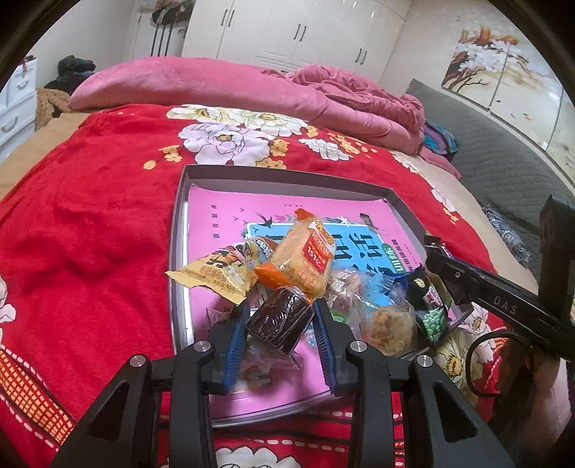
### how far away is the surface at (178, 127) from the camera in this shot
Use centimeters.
About 30.7 cm.

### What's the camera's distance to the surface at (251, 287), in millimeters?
Estimated at 132 mm.

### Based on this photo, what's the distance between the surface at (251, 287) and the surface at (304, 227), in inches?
~3.0 in

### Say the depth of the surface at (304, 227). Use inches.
It's roughly 7.3 in from the lens.

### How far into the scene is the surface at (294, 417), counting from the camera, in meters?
It's roughly 0.113 m from the lens.

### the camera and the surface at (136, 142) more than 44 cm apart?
no

